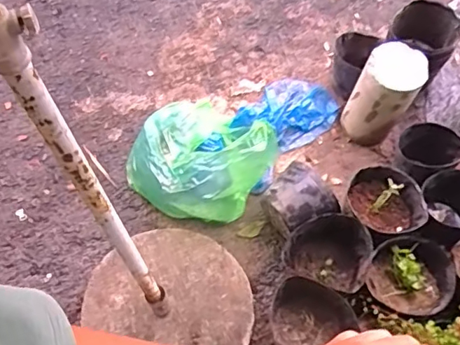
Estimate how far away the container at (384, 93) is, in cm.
140.2
